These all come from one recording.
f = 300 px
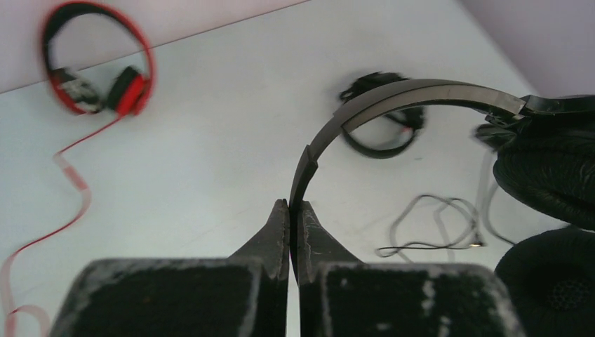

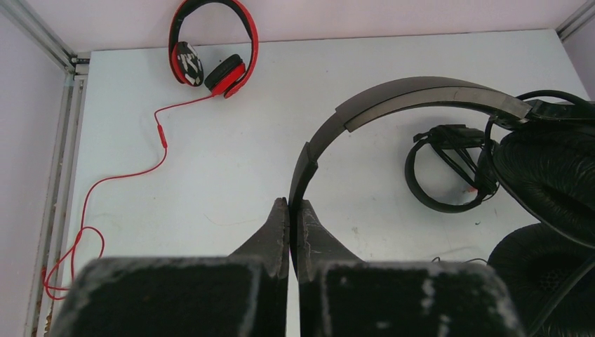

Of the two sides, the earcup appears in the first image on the left.
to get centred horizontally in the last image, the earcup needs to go left.
